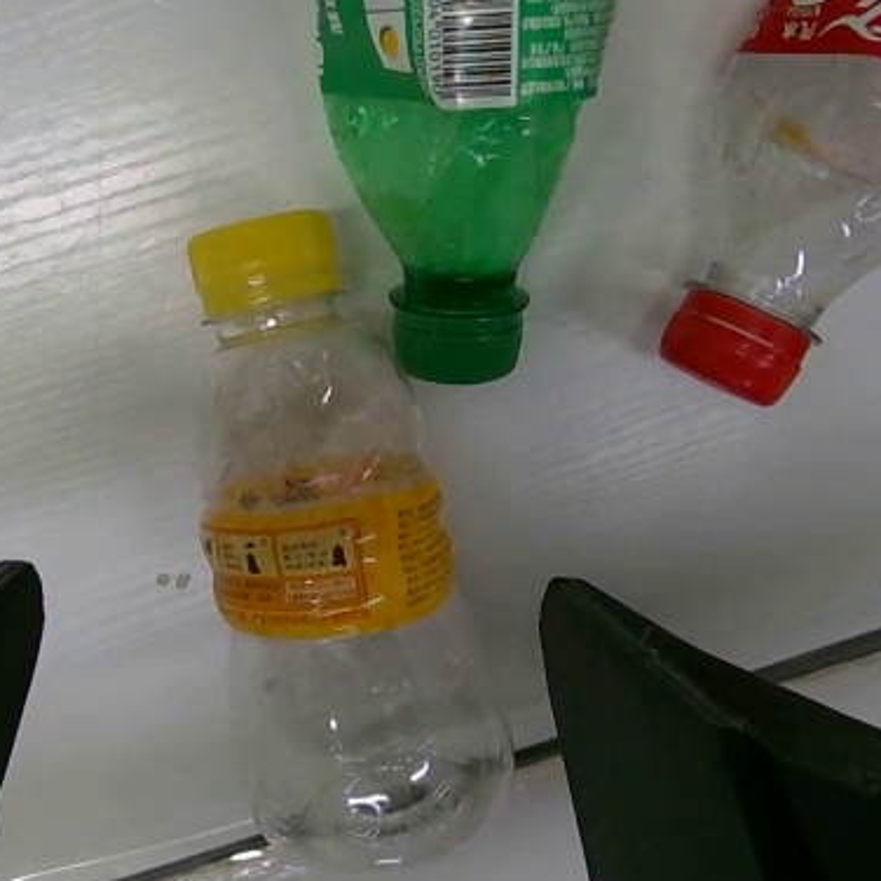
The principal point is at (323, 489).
Find x, y, z, in inches, such that the green bottle is at the fingertip point plus (x, y, z) along the camera axes x right, y down, z forward.

(1.2, -3.9, 0.5)

